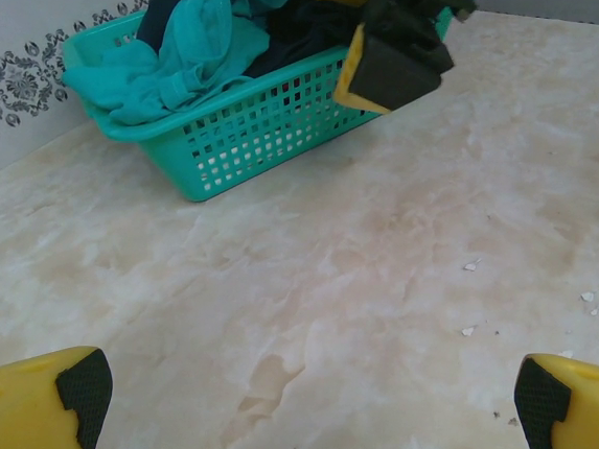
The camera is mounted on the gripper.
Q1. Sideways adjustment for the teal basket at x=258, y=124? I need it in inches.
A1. 1.7 in to the left, more or less.

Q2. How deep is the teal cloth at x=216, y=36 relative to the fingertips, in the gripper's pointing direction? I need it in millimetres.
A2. 263 mm or so.

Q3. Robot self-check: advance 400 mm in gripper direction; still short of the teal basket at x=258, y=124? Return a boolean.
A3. false

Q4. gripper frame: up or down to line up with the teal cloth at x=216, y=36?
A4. It's up.

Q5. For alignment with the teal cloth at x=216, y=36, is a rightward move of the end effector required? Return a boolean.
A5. false

